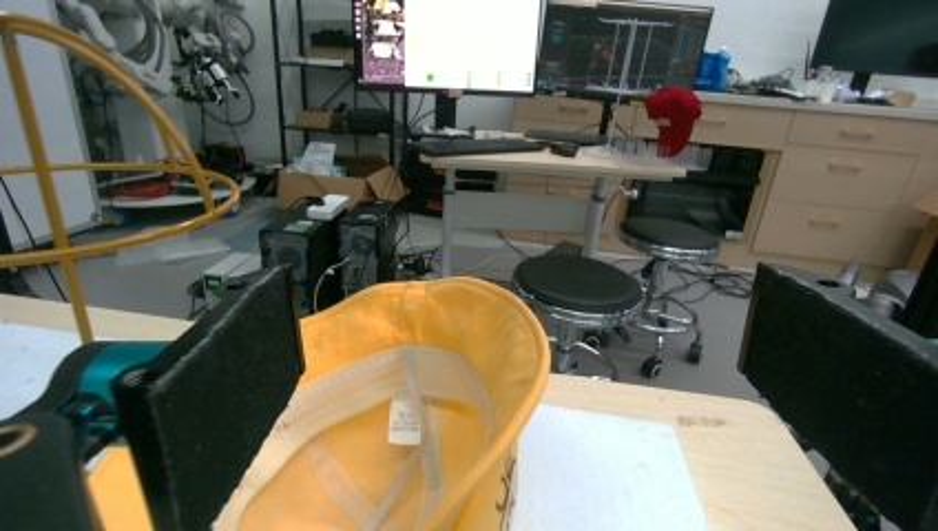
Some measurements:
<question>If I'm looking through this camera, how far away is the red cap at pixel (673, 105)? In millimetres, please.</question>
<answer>1389 millimetres.</answer>
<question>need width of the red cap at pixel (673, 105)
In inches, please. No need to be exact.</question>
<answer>5 inches.</answer>
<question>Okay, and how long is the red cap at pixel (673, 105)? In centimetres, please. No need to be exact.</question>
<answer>18 centimetres.</answer>
